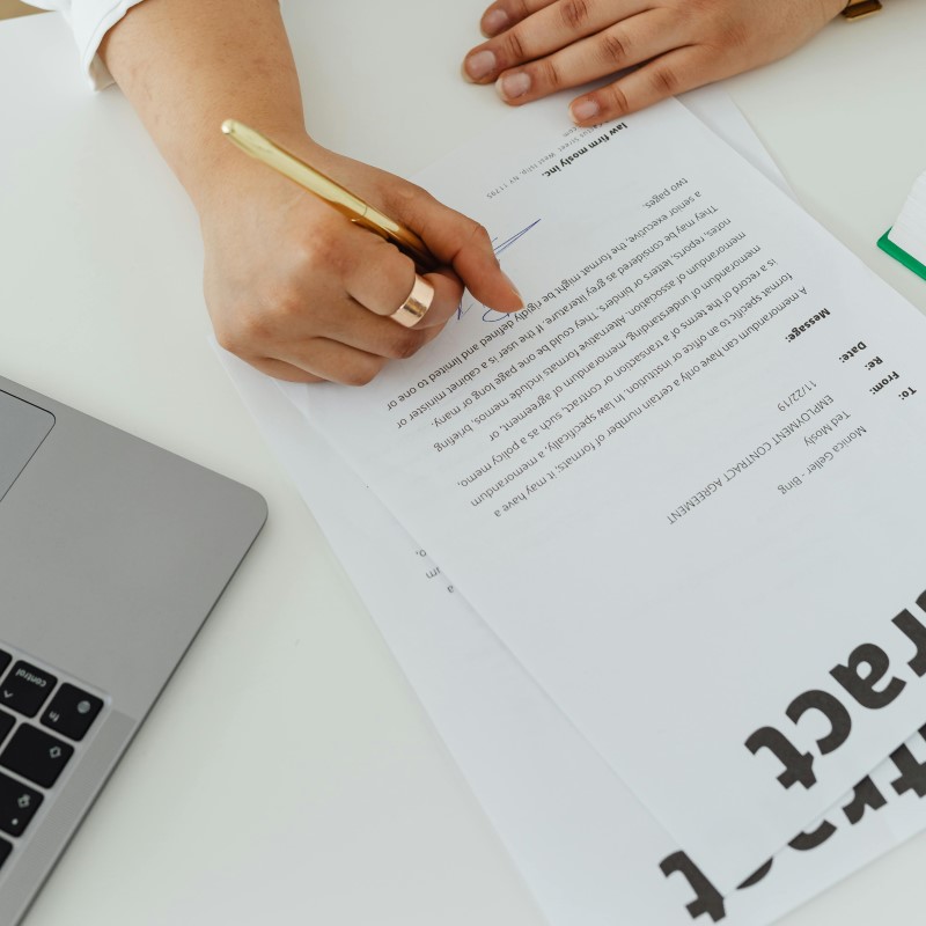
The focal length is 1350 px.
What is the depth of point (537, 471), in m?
0.542
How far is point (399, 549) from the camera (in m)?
0.538
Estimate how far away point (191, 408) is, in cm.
57.3
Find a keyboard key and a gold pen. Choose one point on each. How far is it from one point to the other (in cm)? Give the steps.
Keyboard key: pixel (72, 712), depth ≈ 50.2 cm
Gold pen: pixel (329, 191), depth ≈ 48.7 cm
Offset in the image plane ≈ 21.3 cm
Depth offset = 50.2 − 48.7 = 1.5 cm
Straight-line distance = √(offset in the image plane² + depth offset²) = √(21.3² + 1.5²) = 21.4 cm
